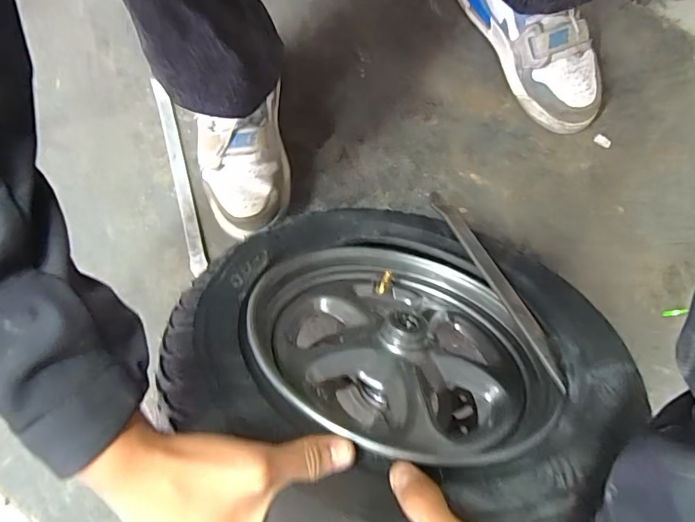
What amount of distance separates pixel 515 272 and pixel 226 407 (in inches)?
11.65

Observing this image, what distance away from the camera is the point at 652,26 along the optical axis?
2.135ft

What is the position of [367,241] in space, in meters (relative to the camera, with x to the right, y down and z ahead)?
(0.022, -0.021, 0.492)

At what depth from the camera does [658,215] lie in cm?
58.9

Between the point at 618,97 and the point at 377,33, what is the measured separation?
340mm

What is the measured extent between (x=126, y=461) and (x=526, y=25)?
0.60m

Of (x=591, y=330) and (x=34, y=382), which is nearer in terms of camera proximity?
(x=34, y=382)

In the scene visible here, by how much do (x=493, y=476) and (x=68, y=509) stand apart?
19.46 inches

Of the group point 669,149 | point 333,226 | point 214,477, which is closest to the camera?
point 214,477

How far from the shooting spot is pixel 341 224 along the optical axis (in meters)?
0.50

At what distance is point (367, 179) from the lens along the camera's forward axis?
1.983 ft

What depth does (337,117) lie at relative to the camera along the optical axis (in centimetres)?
62.5

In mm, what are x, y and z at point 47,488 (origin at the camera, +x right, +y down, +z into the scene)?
(-342, 259, 525)

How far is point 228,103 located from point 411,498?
351 mm

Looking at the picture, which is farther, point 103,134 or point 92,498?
point 103,134

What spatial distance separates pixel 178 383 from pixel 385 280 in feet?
0.76

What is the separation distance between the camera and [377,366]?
1.229 feet

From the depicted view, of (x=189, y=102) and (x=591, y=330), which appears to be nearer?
(x=591, y=330)

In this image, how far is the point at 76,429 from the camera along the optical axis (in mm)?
218

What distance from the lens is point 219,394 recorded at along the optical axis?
309 mm

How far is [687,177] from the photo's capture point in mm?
605

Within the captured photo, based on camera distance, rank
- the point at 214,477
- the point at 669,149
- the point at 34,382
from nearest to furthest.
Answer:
1. the point at 34,382
2. the point at 214,477
3. the point at 669,149

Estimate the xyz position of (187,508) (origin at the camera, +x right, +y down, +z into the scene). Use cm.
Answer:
(-8.1, 12.5, 23.3)
